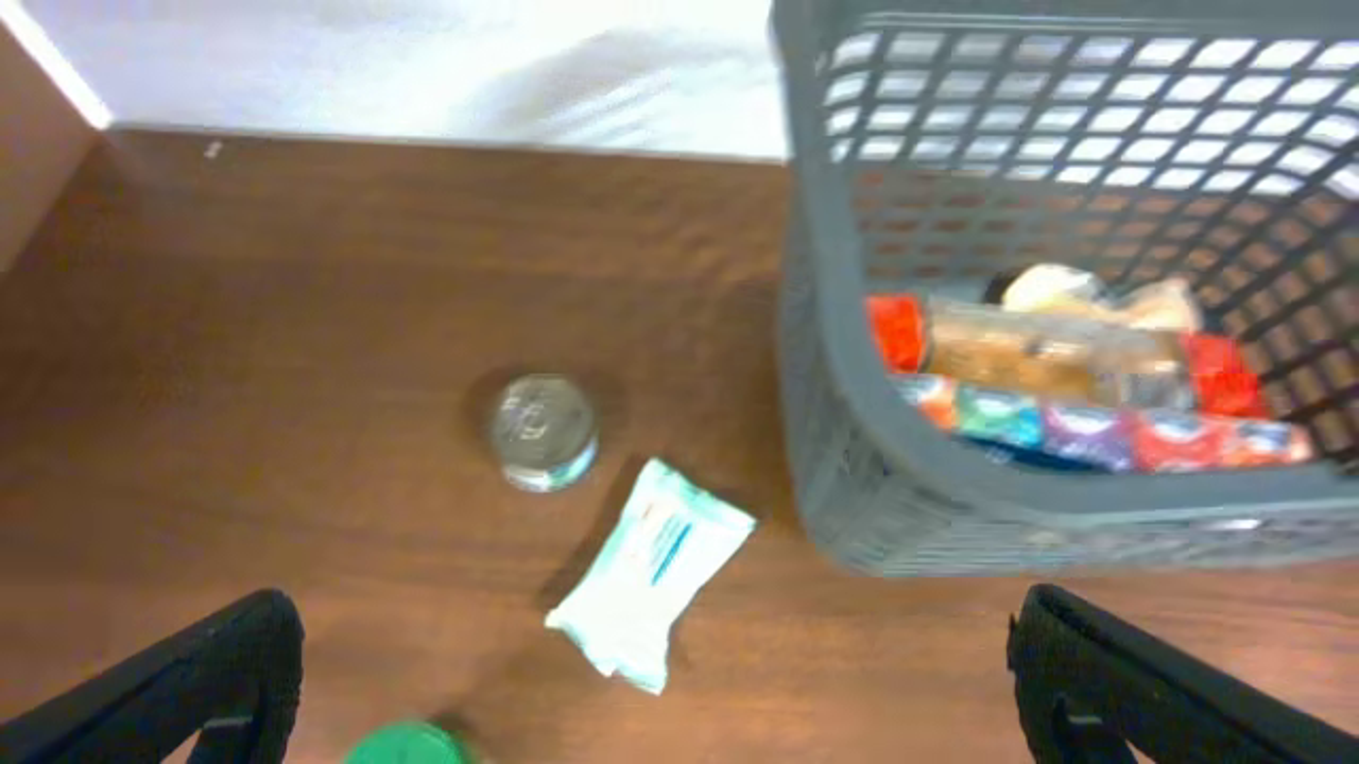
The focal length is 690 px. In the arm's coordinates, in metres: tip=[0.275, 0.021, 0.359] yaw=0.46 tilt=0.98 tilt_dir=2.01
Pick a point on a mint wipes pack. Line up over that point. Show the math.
Mint wipes pack: pixel (682, 531)
Going straight down, the gripper lands at: (649, 745)
Error right in the picture ≈ 0.017 m
Error up in the picture ≈ 0.125 m
Picture right, in the arm's axes = (cos(yaw), sin(yaw)) = (cos(0.46), sin(0.46)) = (0.896, 0.444)
Picture up, in the arm's axes = (-sin(yaw), cos(yaw)) = (-0.444, 0.896)
Move = error right * picture right + error up * picture up = 0.017 * (0.896, 0.444) + 0.125 * (-0.444, 0.896) = (-0.040, 0.120) m
Goal = tip + move = (0.275, 0.021) + (-0.040, 0.120) = (0.235, 0.141) m
Distance to move = sqrt((-0.040)^2 + 0.120^2) = 0.126 m
Lined up to begin with (within 0.02 m)? 0.126 >= 0.02, so no
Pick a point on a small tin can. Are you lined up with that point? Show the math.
Small tin can: pixel (544, 436)
Going straight down, the gripper lands at: (649, 745)
Error right in the picture ≈ -0.079 m
Error up in the picture ≈ 0.188 m
Picture right, in the arm's axes = (cos(yaw), sin(yaw)) = (cos(0.46), sin(0.46)) = (0.896, 0.444)
Picture up, in the arm's axes = (-sin(yaw), cos(yaw)) = (-0.444, 0.896)
Move = error right * picture right + error up * picture up = -0.079 * (0.896, 0.444) + 0.188 * (-0.444, 0.896) = (-0.154, 0.133) m
Goal = tip + move = (0.275, 0.021) + (-0.154, 0.133) = (0.121, 0.154) m
Distance to move = sqrt((-0.154)^2 + 0.133^2) = 0.203 m
Lined up (within 0.02 m)? 0.203 >= 0.02, so no
